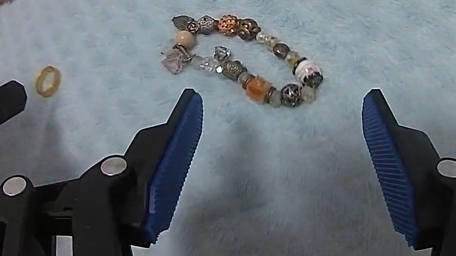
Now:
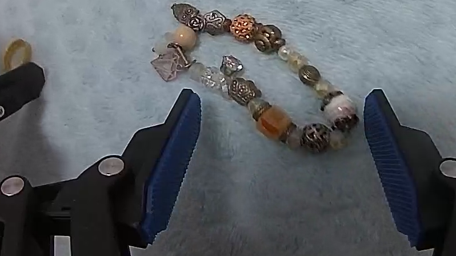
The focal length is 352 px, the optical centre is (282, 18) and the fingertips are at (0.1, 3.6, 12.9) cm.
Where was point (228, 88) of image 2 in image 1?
[222, 69]
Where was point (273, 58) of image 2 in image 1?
[254, 43]
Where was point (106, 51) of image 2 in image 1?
[125, 61]
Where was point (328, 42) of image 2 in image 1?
[293, 24]
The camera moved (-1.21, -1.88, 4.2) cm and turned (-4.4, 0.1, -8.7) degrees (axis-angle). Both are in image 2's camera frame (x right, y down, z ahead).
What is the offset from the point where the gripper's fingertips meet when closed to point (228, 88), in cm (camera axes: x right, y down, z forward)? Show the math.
Match in image 1: (222, 69)
Lens distortion: small
With the camera's turn undone = (222, 69) rotated by (4.4, -0.1, 8.7) degrees = (217, 32)
Disparity in y = 32 - 88 = -56 px
Pixels from centre = 32 - 18 = 14 px
Depth = (focal length * move down - pixels from centre * move ahead) / disparity = (352 * (-1.88) - 14 * 4.2) / (-56) = (-661.76 - 58.8) / (-56) = -720.56 / (-56) = 12.9 cm
Right of the camera = (x - centre x) * depth / focal length = (228 - 282) * 12.9 / 352 = -2.0 cm
Down from the camera = (y - centre y) * depth / focal length = (88 - 18) * 12.9 / 352 = 2.6 cm
From the fingertips = (right, down, depth) - fingertips = (-2.0, 2.6, 12.9) - (0.1, 3.6, 12.9) = (-2.1, -1.0, 0.0) cm
Would the fingertips close on that exact spot? maybe
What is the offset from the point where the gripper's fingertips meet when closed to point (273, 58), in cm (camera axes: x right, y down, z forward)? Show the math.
Match in image 1: (254, 43)
Lens distortion: small
With the camera's turn undone = (254, 43) rotated by (4.4, -0.1, 8.7) degrees = (252, 11)
Disparity in y = 11 - 58 = -47 px
Pixels from centre = 11 - 18 = -7 px
Depth = (focal length * move down - pixels from centre * move ahead) / disparity = (352 * (-1.88) - (-7) * 4.2) / (-47) = (-661.76 - (-29.4)) / (-47) = -632.36 / (-47) = 13.5 cm
Right of the camera = (x - centre x) * depth / focal length = (273 - 282) * 13.5 / 352 = -0.3 cm
Down from the camera = (y - centre y) * depth / focal length = (58 - 18) * 13.5 / 352 = 1.5 cm
From the fingertips = (right, down, depth) - fingertips = (-0.3, 1.5, 13.5) - (0.1, 3.6, 12.9) = (-0.4, -2.1, 0.6) cm
Would the fingertips close on that exact spot? no
